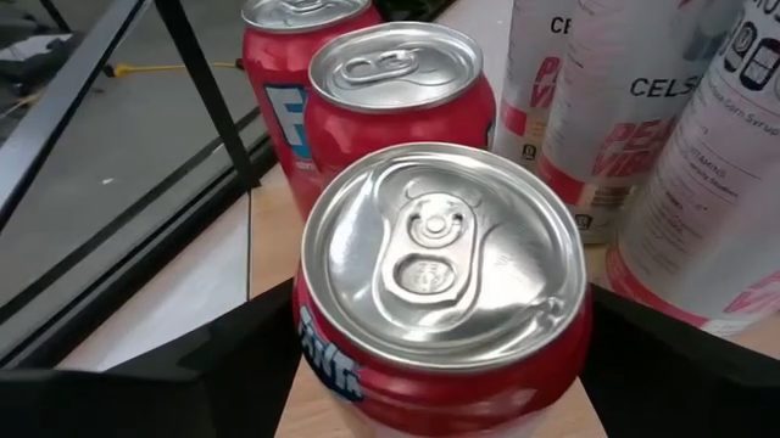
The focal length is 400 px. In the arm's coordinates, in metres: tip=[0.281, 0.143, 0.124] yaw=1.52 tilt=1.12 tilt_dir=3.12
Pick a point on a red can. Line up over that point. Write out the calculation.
Red can: at (441, 303)
Spot straight below the gripper: (430, 291)
Gap right in the image ≈ 0.001 m
Gap up in the image ≈ -0.025 m
Image right, in the arm's axes = (cos(yaw), sin(yaw)) = (cos(1.52), sin(1.52)) = (0.051, 0.999)
Image up, in the arm's axes = (-sin(yaw), cos(yaw)) = (-0.999, 0.051)
Move = gap right · image right + gap up · image up = 0.001 · (0.051, 0.999) + (-0.025) · (-0.999, 0.051) = (0.025, 0.000) m
Goal = tip + move = (0.281, 0.143) + (0.025, 0.000) = (0.306, 0.143) m
Distance to move = √(0.025² + 0.000²) = 0.025 m
Lined up before moving (within 0.02 m)? 0.025 ≥ 0.02, so no
